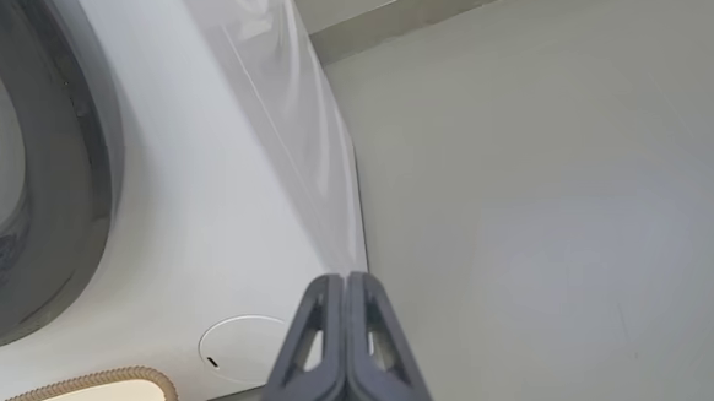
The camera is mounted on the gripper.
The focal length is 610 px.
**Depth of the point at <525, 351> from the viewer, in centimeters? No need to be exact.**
Around 55 centimeters

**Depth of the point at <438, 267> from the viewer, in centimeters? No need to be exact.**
Around 66 centimeters

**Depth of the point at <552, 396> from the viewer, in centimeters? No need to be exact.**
Around 51 centimeters

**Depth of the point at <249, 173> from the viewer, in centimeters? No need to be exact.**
Around 43 centimeters

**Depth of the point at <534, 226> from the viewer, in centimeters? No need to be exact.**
Around 66 centimeters

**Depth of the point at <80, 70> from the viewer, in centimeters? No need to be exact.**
Around 34 centimeters

